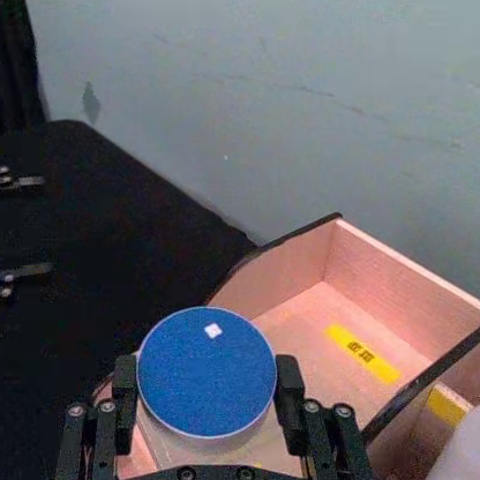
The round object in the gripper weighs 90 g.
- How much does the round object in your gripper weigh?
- 90 g
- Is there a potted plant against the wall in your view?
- No, there isn't.
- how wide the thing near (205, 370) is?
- 4.6 centimetres
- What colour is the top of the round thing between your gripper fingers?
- Its top is blue.
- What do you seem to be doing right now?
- I seem to be moving a round object into or out of an open wooden bin.
